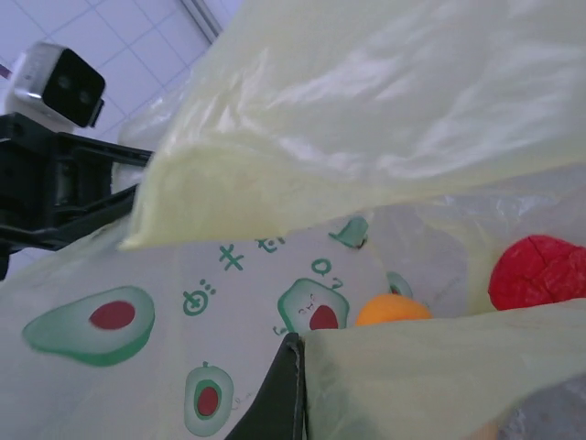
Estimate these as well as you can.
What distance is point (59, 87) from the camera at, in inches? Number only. 8.9
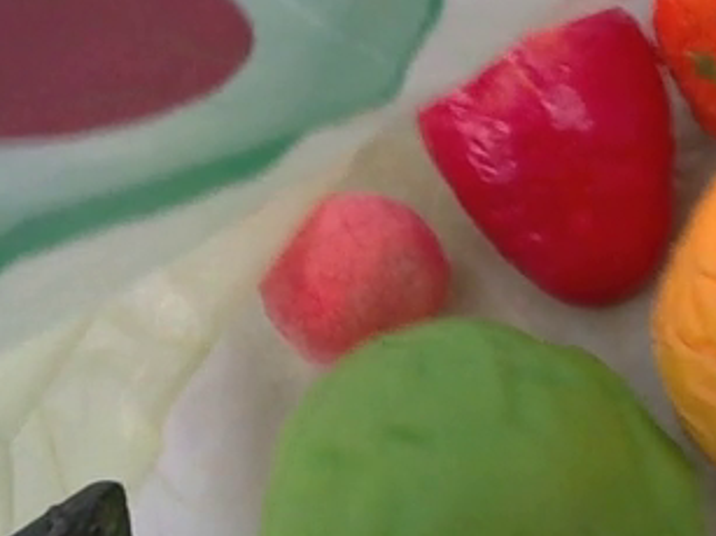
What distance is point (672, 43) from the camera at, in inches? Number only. 7.7
